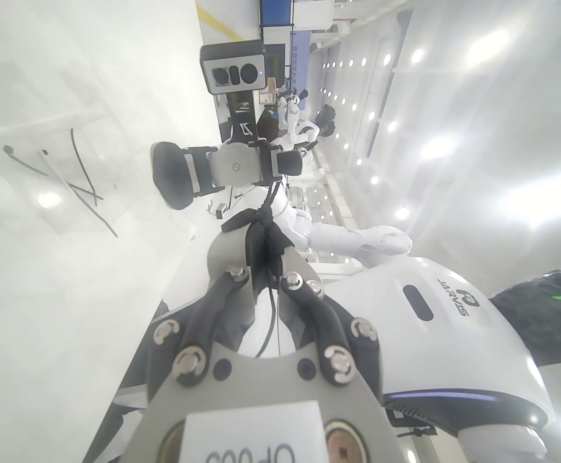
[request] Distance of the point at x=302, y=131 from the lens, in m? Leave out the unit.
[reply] 2.244
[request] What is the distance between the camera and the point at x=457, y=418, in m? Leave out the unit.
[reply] 0.298
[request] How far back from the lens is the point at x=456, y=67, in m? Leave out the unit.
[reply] 3.351
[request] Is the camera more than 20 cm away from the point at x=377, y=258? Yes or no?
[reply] yes
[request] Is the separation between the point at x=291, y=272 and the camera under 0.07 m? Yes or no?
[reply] no
